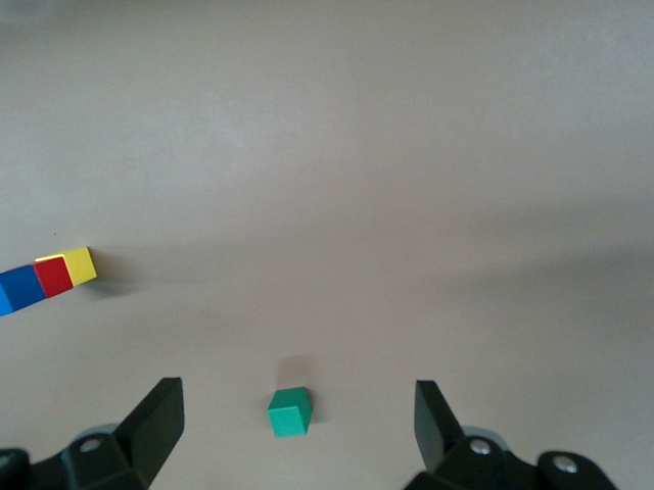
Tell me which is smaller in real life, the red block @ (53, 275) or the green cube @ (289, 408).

The red block.

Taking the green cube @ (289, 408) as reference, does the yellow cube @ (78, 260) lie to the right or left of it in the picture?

Left.

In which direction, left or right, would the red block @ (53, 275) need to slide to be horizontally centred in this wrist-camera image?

Right.

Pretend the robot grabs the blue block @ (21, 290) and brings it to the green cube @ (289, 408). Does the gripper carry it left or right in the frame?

Right.

